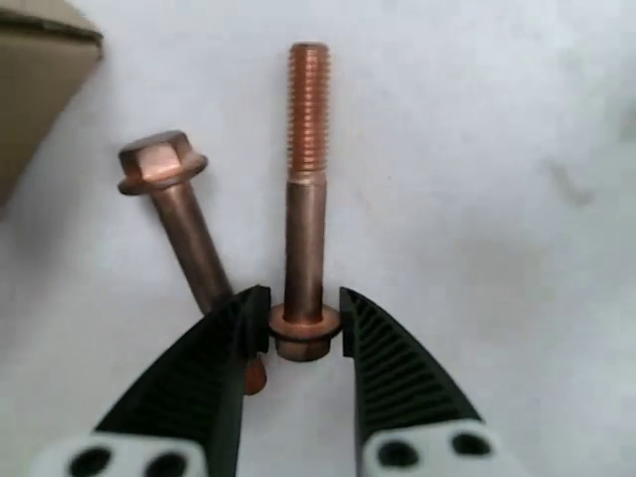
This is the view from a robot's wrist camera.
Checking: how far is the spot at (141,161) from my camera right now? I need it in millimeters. Roughly 116 millimeters.
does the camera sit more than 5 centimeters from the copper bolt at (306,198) Yes.
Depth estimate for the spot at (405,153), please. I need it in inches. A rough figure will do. Roughly 5 inches.
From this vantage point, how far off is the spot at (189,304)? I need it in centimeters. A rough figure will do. Roughly 14 centimeters.
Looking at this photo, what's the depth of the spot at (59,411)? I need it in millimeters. Roughly 157 millimeters.
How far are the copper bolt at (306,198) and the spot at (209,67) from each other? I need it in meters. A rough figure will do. Roughly 0.04 meters.
